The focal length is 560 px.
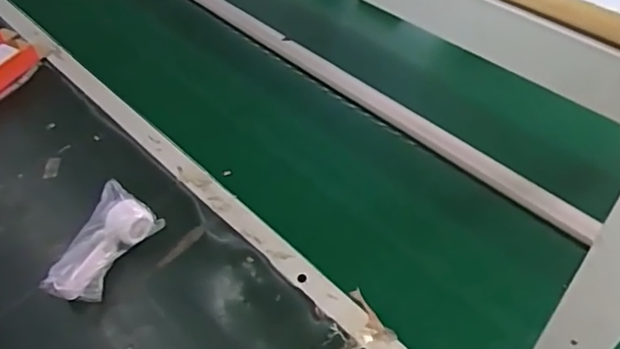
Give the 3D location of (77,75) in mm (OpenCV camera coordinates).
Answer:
(-481, -206, 1155)

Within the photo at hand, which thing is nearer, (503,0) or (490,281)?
(503,0)

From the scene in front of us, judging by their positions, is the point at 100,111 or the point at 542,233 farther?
the point at 100,111

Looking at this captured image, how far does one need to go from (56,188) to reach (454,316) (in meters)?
0.691

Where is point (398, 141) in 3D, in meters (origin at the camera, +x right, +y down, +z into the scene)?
(0.154, -0.058, 0.967)

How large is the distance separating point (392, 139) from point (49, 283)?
0.583 m

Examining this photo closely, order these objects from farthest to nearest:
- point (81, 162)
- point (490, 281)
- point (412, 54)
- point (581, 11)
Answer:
point (412, 54), point (81, 162), point (490, 281), point (581, 11)

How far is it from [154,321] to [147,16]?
0.896 m

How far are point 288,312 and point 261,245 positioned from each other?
11.8cm

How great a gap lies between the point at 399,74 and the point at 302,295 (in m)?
0.846

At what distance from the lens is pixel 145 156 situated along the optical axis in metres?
0.983

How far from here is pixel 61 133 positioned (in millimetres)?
1040

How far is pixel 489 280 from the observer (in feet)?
2.514

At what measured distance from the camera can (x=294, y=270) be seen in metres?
0.817

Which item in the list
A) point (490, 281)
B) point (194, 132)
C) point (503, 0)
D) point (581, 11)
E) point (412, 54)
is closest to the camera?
point (581, 11)

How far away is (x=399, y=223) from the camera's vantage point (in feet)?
2.873

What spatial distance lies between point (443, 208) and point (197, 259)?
387 millimetres

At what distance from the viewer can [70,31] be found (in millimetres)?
1591

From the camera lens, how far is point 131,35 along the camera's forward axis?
1.453 meters

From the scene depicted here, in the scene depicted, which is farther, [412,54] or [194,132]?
[412,54]

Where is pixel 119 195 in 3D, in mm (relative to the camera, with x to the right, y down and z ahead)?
(-293, 32, 857)

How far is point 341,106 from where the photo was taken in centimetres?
103.3

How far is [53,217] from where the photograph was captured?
933 mm
